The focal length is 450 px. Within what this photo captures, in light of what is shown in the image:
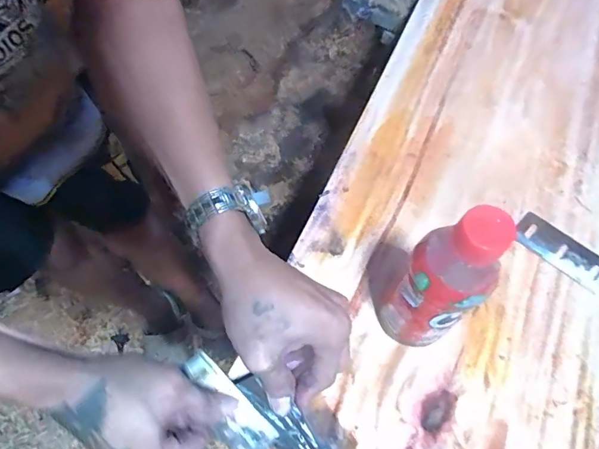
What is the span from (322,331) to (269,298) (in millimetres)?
45

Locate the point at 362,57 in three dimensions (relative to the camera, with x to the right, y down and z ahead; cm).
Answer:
(23.0, -61.8, 172.9)

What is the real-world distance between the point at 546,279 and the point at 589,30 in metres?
0.349

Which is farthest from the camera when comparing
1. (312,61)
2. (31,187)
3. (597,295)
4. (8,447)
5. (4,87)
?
(312,61)

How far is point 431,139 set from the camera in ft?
1.640

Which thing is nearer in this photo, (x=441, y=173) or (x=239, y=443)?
(x=441, y=173)

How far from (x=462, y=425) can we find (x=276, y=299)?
0.193m

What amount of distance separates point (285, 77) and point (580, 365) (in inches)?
58.68

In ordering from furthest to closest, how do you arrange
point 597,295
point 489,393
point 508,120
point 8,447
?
1. point 8,447
2. point 508,120
3. point 597,295
4. point 489,393

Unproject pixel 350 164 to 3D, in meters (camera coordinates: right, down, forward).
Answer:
(0.053, -0.062, 0.482)

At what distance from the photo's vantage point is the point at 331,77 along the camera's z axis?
1707 millimetres

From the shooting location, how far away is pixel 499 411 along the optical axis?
36.8cm

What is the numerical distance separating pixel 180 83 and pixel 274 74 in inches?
56.93

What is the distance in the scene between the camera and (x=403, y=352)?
388 millimetres

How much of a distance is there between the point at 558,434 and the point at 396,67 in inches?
16.14

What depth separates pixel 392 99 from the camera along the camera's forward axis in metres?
0.525

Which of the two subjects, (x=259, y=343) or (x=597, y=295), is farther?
(x=597, y=295)

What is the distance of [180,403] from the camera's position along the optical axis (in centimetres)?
30.7

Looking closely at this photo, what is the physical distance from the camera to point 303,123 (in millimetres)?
1574

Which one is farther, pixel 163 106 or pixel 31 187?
pixel 31 187

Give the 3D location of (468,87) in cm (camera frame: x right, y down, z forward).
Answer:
(19.2, -15.4, 53.6)

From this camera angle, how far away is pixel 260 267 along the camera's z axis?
31.8 cm

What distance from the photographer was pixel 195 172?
1.064 feet
